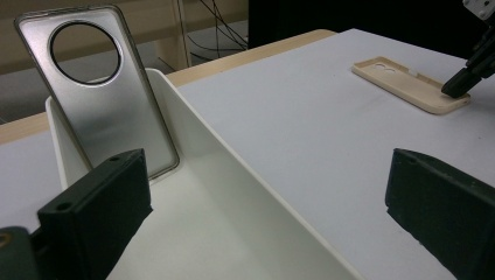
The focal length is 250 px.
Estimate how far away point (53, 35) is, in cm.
20.3
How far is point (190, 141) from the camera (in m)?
0.23
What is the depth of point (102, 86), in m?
0.23
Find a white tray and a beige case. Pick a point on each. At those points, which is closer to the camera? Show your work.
White tray: pixel (222, 231), depth ≈ 21.9 cm
Beige case: pixel (408, 84), depth ≈ 41.3 cm
Depths: 21.9 < 41.3
Answer: white tray
